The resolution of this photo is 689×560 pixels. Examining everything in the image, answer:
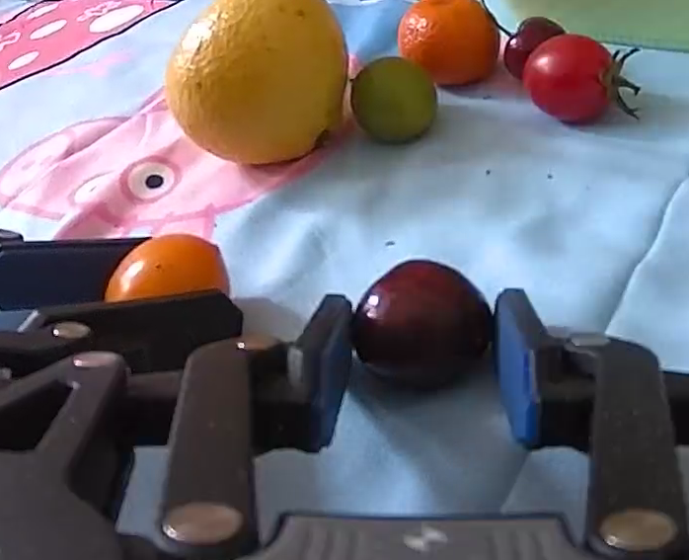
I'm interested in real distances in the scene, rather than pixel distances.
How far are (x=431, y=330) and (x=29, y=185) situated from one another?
0.222m

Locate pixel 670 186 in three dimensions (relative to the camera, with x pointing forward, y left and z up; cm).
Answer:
(19.1, -9.1, 2.4)

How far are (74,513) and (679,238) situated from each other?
6.31 inches

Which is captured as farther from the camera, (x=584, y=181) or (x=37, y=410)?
(x=584, y=181)

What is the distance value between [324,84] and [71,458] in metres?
0.185

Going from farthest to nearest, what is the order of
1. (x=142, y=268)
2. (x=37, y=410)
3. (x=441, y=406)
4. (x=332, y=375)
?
(x=142, y=268) > (x=441, y=406) > (x=332, y=375) > (x=37, y=410)

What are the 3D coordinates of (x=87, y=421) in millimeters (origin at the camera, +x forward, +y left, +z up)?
(79, 29, -17)

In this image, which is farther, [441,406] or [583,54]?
[583,54]

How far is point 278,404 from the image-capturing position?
10.0cm

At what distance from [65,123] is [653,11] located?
0.269m

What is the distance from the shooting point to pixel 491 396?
0.147 meters

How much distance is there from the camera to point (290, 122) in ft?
0.773

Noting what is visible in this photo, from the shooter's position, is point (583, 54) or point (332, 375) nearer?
point (332, 375)

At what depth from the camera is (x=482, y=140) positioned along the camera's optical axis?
23.6 centimetres

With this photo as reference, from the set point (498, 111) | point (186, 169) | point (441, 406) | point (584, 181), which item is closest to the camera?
point (441, 406)

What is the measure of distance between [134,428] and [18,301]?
0.377ft

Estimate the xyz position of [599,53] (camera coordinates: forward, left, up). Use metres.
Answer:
(0.215, -0.081, 0.070)

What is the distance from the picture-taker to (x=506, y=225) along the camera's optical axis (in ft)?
0.651

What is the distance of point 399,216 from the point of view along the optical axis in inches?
8.46

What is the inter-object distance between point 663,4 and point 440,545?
24.1cm

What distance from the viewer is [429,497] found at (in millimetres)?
143

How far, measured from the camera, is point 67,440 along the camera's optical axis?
0.075 metres

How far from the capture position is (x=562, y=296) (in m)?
0.173
